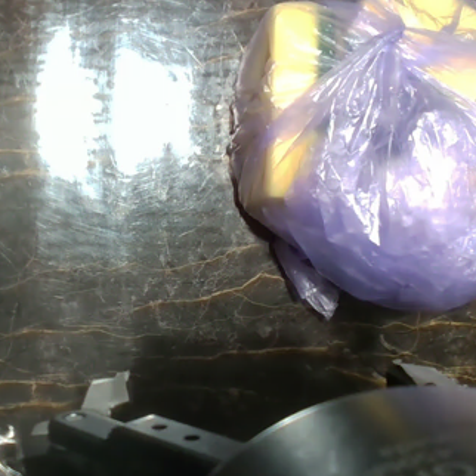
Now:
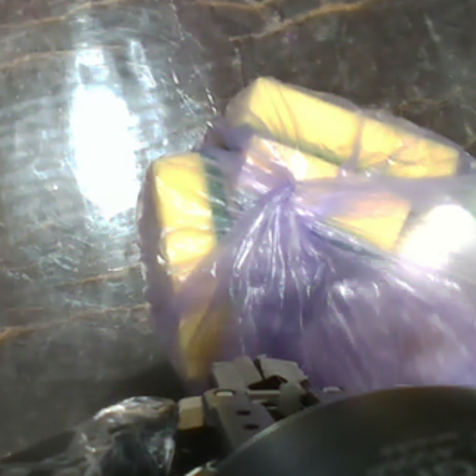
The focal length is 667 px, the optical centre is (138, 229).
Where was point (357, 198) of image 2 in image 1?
[452, 55]
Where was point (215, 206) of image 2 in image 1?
[325, 45]
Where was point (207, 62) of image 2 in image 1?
out of view
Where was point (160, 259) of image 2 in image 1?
[266, 88]
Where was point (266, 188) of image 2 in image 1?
[377, 31]
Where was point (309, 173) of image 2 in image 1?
[417, 25]
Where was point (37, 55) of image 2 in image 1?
out of view
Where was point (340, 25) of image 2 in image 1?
out of view
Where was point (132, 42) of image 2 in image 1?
out of view
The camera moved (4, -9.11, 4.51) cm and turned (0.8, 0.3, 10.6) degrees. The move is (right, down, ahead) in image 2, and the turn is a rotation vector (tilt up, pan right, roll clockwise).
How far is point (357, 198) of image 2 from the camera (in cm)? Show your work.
In image 1: (452, 55)
Lens distortion: small
With the camera's turn undone = (452, 55) rotated by (-0.8, -0.3, -10.6) degrees = (410, 11)
Parallax in y = 11 − 198 = -187 px
Pixels from centre = 11 − 229 = -218 px
Depth = (focal length × move down − pixels from centre × move ahead) ÷ parallax = (667 × (-9.11) − (-218) × 4.51) ÷ (-187) = (-6076.37 − (-983.18)) ÷ (-187) = -5093.19 ÷ (-187) = 27.2 cm
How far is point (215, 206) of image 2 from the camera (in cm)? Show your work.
In image 1: (325, 45)
Lens distortion: small
With the camera's turn undone = (325, 45) rotated by (-0.8, -0.3, -10.6) degrees = (285, 24)
Parallax in y = 24 − 206 = -182 px
Pixels from centre = 24 − 229 = -205 px
Depth = (focal length × move down − pixels from centre × move ahead) ÷ parallax = (667 × (-9.11) − (-205) × 4.51) ÷ (-182) = (-6076.37 − (-924.55)) ÷ (-182) = -5151.82 ÷ (-182) = 28.3 cm
